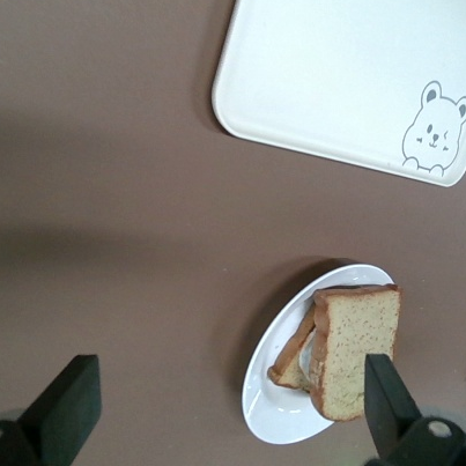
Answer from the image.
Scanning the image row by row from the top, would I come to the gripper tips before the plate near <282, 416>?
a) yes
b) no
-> a
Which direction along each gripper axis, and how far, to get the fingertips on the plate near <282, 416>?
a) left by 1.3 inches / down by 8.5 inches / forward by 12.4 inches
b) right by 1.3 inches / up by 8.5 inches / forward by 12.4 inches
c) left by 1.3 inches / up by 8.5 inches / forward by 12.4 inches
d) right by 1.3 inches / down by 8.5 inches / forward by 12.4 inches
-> d
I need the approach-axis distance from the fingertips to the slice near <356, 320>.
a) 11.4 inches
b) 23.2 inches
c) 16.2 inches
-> a
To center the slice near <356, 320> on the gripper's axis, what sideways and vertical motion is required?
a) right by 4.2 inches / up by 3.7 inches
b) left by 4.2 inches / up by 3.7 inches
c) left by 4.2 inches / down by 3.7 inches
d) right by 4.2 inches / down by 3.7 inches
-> d
